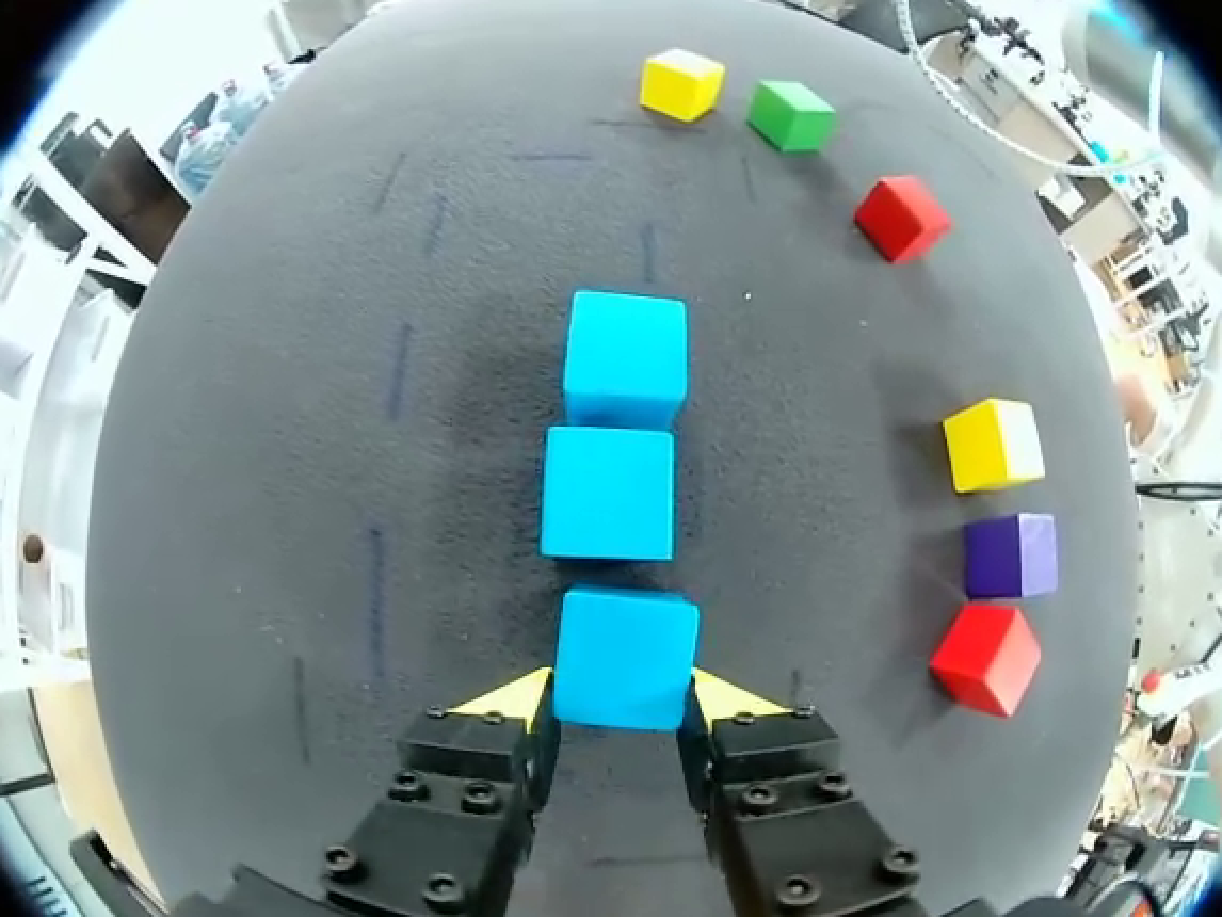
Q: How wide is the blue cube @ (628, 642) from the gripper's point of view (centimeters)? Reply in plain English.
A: A grasp on the blue cube @ (628, 642) requires a jaw opening of about 2.9 centimeters.
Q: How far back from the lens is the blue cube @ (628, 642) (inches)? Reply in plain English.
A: The estimated depth of the blue cube @ (628, 642) from the camera is 3.6 inches.
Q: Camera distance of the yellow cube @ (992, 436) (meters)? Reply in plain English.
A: The range from the camera to the yellow cube @ (992, 436) is 0.119 meters.
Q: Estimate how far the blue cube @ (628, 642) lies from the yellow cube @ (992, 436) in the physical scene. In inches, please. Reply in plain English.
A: Between the yellow cube @ (992, 436) and the blue cube @ (628, 642), the distance is 5.8 inches.
